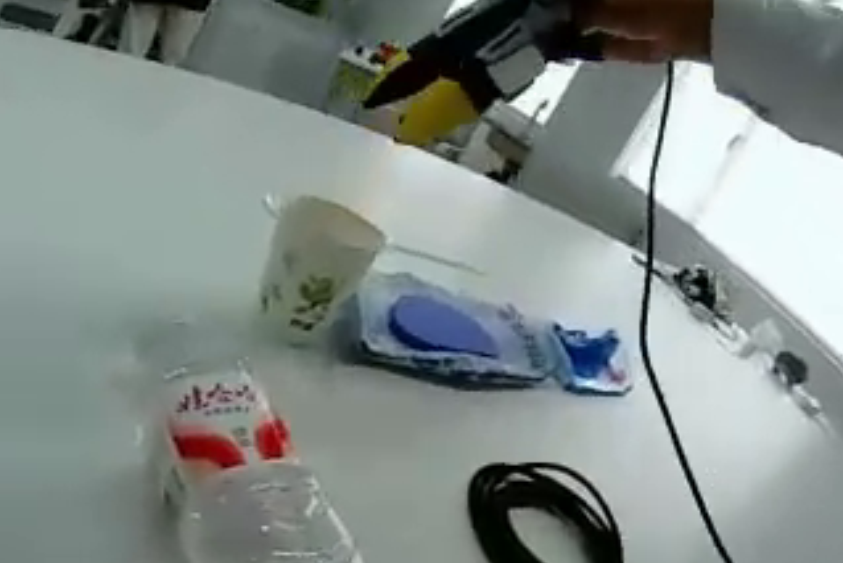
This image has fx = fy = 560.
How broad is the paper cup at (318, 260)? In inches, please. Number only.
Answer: 2.3
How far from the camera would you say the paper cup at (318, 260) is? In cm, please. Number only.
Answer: 32.3
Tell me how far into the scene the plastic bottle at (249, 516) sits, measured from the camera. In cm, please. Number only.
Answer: 18.0
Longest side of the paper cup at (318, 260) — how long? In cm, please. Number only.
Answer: 9.3
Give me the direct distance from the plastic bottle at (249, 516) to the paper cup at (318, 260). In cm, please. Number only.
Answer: 18.0
